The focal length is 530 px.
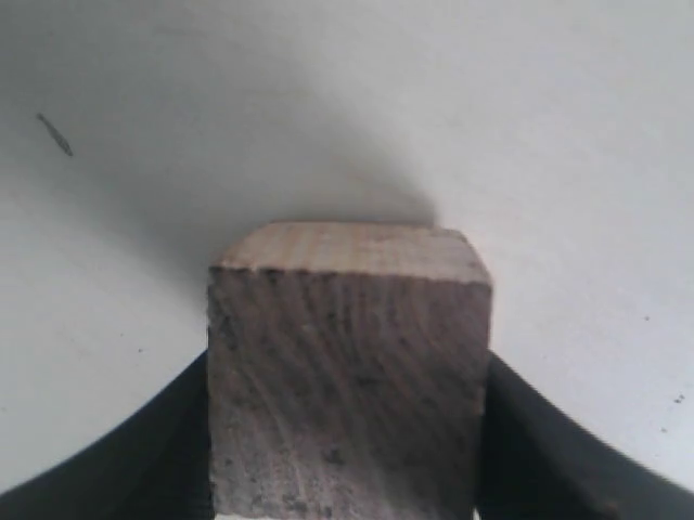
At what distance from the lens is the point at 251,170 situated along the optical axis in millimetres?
142

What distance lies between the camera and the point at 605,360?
0.483ft

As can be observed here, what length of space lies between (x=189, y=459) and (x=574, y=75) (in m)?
0.12

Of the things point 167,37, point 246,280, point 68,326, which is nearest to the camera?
point 246,280

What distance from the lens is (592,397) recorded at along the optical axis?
15.0 cm

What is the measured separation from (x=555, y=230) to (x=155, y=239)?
4.26 inches

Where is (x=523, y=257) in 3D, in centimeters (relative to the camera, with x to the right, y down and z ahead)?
(4.7, 0.5, 14.2)

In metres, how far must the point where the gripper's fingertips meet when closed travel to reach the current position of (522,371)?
0.06

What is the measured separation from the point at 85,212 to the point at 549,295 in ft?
0.42

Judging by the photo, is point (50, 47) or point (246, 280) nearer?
point (246, 280)

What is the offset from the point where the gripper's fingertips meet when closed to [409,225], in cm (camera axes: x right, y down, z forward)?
(1.5, -3.7, 1.6)

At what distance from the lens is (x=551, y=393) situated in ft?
0.50

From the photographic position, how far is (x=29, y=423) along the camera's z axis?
0.557 ft

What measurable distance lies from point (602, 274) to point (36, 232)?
0.16 meters

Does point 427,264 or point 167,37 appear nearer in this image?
point 427,264

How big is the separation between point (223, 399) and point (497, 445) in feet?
0.16

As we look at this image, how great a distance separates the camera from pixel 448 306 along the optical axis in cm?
8.8

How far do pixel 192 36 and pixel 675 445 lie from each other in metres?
0.17

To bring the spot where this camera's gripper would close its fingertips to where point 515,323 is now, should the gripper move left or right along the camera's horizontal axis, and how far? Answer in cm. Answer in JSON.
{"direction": "right", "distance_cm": 4.5}

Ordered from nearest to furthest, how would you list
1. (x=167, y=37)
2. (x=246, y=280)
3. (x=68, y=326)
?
(x=246, y=280) < (x=167, y=37) < (x=68, y=326)

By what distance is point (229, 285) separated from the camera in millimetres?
91

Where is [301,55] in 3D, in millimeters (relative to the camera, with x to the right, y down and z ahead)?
(-11, -46, 134)

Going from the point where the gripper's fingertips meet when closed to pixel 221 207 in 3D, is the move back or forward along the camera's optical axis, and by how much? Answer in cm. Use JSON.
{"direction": "forward", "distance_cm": 2.6}

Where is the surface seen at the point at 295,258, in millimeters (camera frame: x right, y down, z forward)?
(-9, 4, 95)

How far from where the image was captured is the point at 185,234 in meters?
0.15

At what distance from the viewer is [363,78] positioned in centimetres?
13.4
